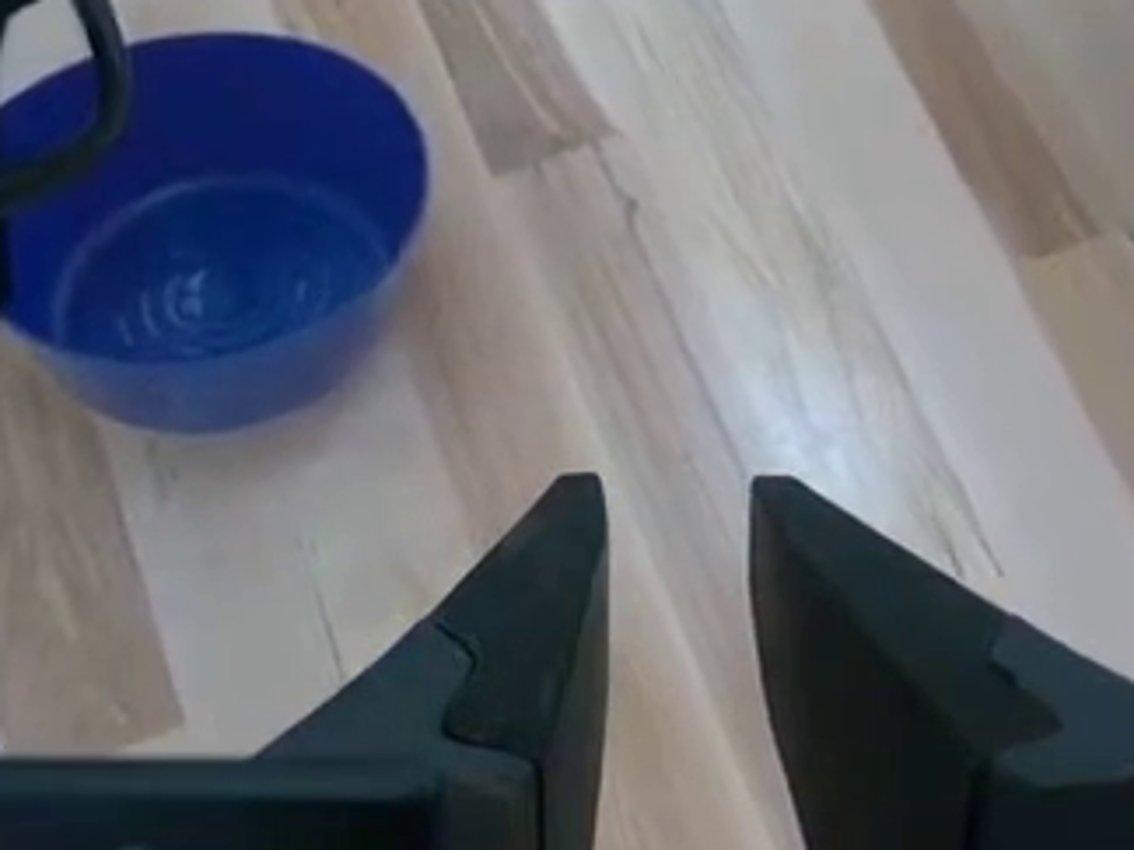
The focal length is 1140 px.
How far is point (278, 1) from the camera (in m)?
0.36
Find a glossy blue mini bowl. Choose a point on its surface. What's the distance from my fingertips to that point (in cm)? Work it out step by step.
Where the fingertips would meet: at (680, 512), depth ≈ 10.9 cm
Glossy blue mini bowl: at (208, 260), depth ≈ 32.5 cm
Forward = object depth − fingertip depth = 32.5 − 10.9 = 21.6 cm
Right of the fingertips ≈ -11.4 cm
Down from the fingertips ≈ -3.5 cm
Distance = √(forward² + right² + down²) = √(21.6² + (-11.4)² + (-3.5)²) = 24.7 cm
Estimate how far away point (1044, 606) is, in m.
0.31
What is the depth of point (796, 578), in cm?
8.8
